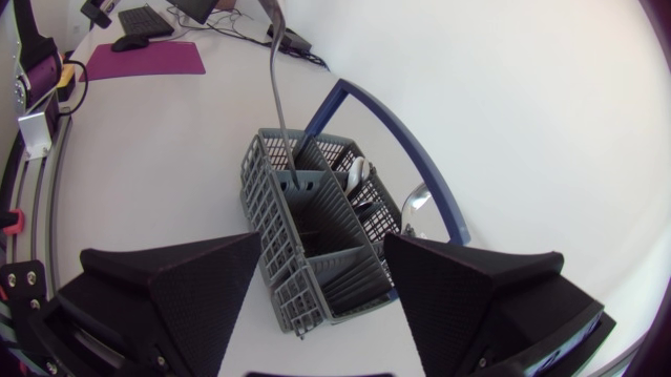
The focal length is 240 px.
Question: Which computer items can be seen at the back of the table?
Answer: Keyboard, mouse, purple mat, cables

Question: between the point at (506, 143) and the point at (321, 220) which is further from camera
Answer: the point at (506, 143)

Question: i need the depth for the point at (379, 67)
Answer: approx. 0.785m

Question: I need to know which of the point at (294, 322) and the point at (320, 339) is farther from the camera.
Answer: the point at (320, 339)

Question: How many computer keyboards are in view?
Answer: There is one keyboard in view.

Question: Depth of the basket at (314, 235) from the viewer?
Answer: approx. 0.284m

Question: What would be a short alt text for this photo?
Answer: Gripper above a grey cutlery basket

